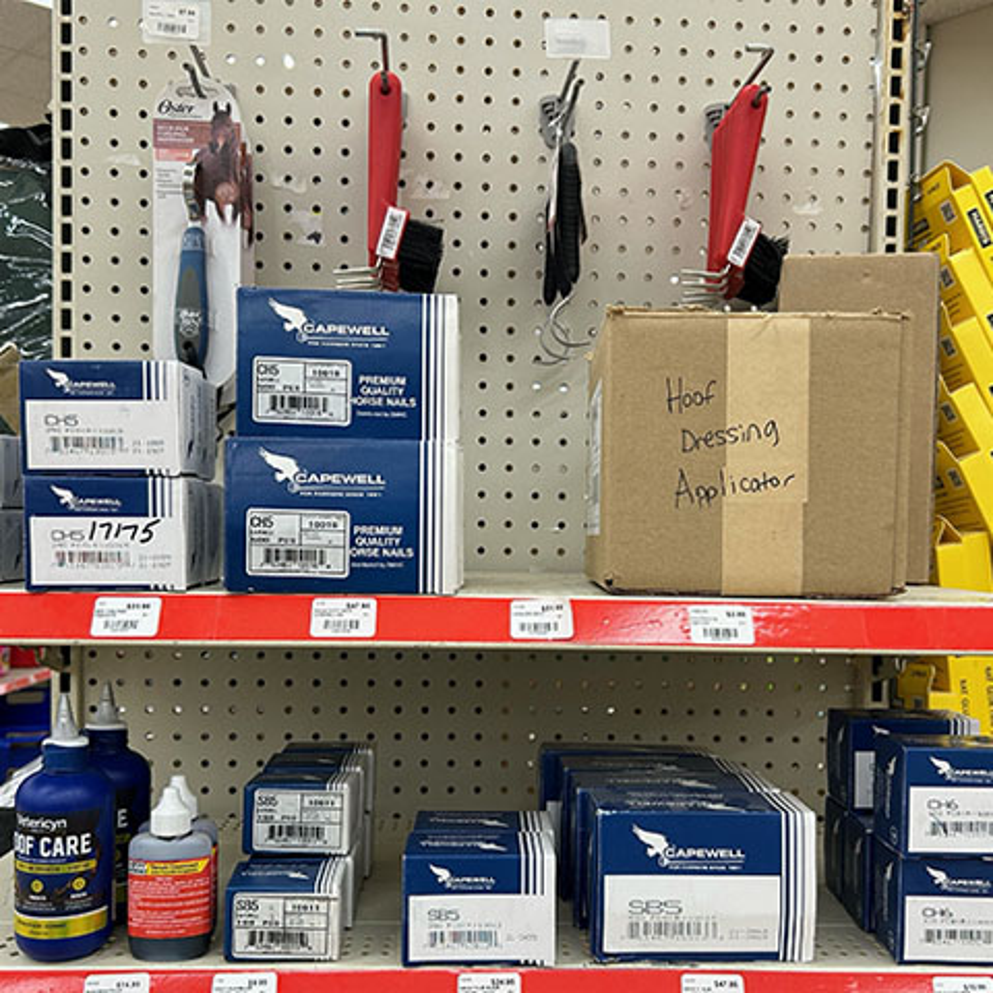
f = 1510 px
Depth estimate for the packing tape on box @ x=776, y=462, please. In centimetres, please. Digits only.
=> 110
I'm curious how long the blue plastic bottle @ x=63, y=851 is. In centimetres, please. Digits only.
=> 19
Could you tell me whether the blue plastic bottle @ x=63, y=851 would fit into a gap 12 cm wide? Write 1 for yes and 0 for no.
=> 1
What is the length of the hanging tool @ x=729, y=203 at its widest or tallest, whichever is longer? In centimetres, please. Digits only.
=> 22
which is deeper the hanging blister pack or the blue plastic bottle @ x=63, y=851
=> hanging blister pack
